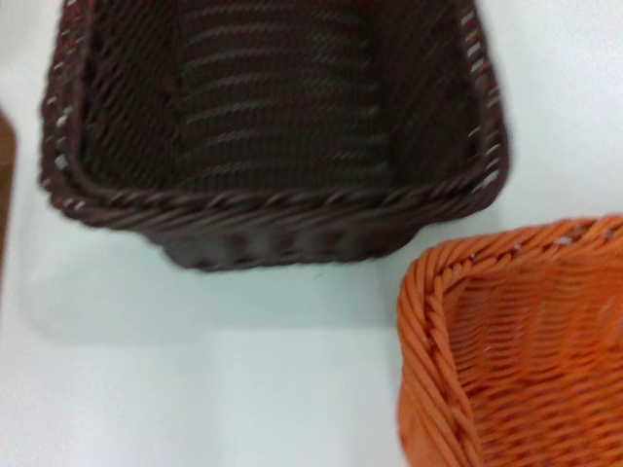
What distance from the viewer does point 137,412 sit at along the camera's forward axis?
1.044 ft

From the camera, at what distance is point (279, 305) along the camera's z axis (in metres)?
0.351

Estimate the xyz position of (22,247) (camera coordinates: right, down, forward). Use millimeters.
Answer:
(-175, 8, 353)

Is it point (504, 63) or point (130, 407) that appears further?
point (504, 63)

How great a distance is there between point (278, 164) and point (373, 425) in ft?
0.542

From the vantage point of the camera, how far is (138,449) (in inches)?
12.19

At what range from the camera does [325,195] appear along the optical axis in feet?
0.861

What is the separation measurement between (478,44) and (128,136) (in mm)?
188

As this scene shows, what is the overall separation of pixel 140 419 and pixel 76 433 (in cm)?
3.3

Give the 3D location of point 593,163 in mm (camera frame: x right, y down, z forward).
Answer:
(187, -48, 405)

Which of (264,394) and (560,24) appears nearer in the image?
(264,394)

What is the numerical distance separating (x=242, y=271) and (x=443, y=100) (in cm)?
15.3

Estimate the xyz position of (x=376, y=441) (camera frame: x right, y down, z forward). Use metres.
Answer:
(0.032, 0.112, 0.322)

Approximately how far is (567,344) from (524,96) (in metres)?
0.186

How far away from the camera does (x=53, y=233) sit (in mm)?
358

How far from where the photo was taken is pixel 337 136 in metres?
0.384

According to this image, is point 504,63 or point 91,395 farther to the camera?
point 504,63

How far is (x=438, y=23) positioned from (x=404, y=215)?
12.8 centimetres

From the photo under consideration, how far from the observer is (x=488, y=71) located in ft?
0.953

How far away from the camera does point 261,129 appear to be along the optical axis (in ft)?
1.248

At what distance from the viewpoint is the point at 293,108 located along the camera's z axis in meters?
0.390
